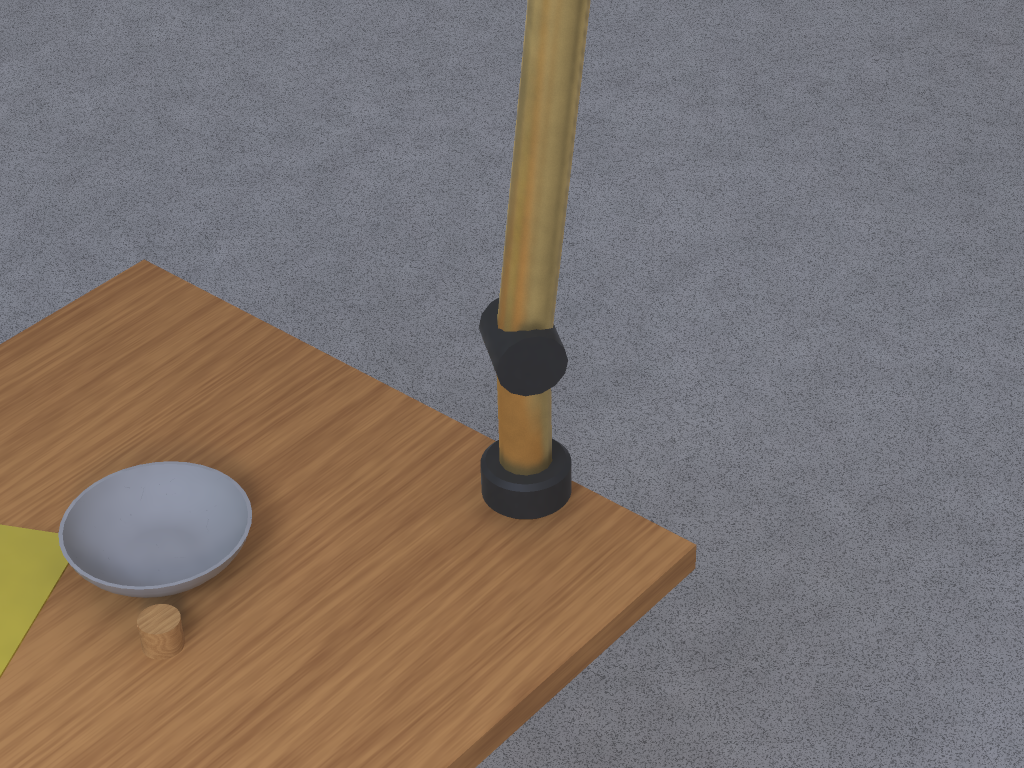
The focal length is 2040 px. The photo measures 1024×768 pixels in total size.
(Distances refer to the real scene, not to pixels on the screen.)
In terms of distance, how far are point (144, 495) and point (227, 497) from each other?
0.219 feet

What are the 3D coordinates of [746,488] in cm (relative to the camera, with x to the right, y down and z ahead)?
(29.6, 13.2, 258.0)

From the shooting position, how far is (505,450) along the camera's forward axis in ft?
4.973

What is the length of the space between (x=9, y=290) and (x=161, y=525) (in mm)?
1527

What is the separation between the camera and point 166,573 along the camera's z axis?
149.2cm

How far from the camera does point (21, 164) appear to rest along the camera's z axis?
3245mm

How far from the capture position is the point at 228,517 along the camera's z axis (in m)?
1.522

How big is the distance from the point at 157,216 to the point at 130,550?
1.667 metres

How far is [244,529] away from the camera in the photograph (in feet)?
4.900

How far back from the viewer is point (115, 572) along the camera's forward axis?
58.81 inches

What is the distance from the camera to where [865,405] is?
270.8 cm

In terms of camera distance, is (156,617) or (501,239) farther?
(501,239)

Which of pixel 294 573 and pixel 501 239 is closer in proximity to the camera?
pixel 294 573

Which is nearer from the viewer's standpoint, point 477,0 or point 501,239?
point 501,239

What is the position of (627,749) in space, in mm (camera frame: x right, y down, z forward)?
(127, 401, 2239)

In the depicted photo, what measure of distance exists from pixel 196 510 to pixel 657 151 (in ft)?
5.960

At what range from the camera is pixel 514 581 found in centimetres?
148.2
